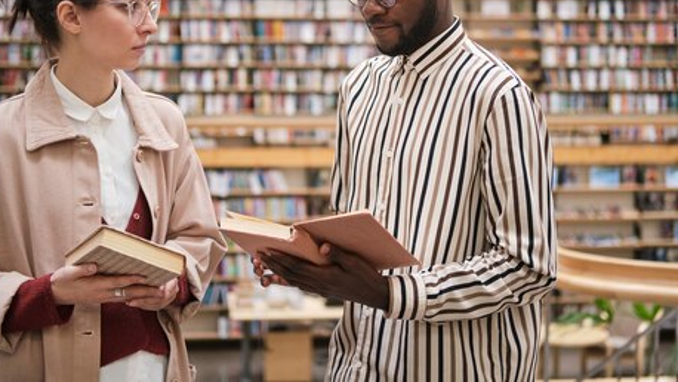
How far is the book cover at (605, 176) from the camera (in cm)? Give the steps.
Opposite edges: (588, 176), (622, 176)
Physical size ≈ 32.7 cm
Size in the image = 622 - 588 = 34 px
Focal length ≈ 910 px
Distance from the camera = focal length · physical size / size in the image = 910 · 32.7 / 34 = 875.2 cm
